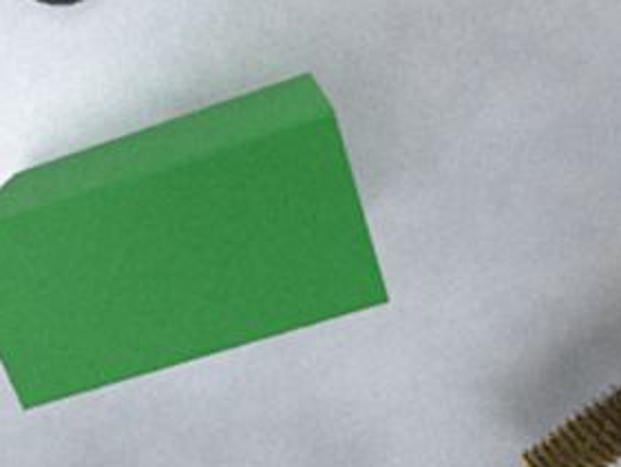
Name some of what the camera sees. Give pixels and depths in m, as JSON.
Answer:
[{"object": "box", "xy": [171, 244], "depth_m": 0.142}]

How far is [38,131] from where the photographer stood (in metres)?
0.185

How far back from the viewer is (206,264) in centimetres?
14.4

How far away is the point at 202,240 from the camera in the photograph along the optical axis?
0.142 m

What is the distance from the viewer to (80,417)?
0.208 meters

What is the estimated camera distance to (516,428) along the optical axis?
8.60 inches

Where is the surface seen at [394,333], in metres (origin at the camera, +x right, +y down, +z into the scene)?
(0.021, 0.025, 0.208)

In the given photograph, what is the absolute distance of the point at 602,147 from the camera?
19.7 centimetres

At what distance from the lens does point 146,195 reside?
0.139 m

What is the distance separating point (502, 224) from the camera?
20.1cm
